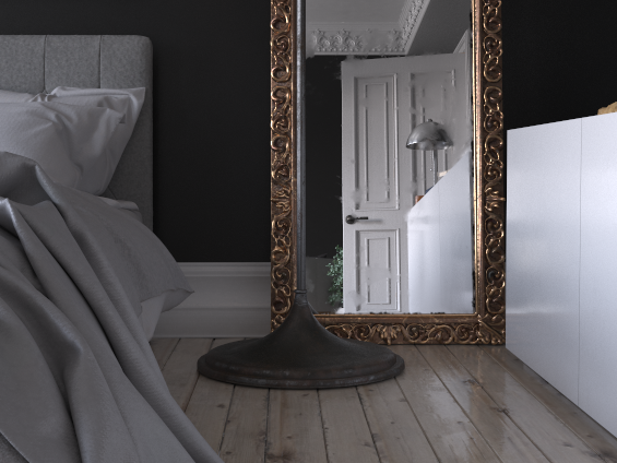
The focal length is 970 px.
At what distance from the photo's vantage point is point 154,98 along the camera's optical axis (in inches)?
165

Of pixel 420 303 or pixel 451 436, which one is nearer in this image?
pixel 451 436

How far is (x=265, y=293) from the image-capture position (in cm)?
424

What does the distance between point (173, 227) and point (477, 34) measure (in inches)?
61.1

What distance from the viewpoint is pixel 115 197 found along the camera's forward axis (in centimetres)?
404

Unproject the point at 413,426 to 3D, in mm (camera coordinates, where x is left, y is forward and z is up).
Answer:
(-300, 2792, -557)

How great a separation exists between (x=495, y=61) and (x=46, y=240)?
8.81 ft

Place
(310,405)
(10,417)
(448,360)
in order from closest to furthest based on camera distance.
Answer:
(10,417) < (310,405) < (448,360)

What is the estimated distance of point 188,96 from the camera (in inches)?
165

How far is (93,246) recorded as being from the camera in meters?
2.03

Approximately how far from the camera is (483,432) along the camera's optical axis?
2724 millimetres

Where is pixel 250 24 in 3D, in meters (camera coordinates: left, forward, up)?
(0.25, 4.18, 0.90)

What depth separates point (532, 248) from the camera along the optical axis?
3.35 m

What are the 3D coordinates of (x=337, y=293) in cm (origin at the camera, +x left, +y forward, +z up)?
(-12, 407, -26)

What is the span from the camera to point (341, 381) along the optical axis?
3.26m

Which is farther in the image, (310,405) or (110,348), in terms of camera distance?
(310,405)

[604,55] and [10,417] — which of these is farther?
[604,55]

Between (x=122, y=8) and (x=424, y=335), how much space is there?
1.91 m

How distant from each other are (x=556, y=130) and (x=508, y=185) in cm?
67

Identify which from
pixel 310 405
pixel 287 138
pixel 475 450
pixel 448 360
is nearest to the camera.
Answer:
pixel 475 450

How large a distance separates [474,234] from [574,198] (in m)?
1.24

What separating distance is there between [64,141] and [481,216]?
5.65ft

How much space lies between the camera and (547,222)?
3.15m
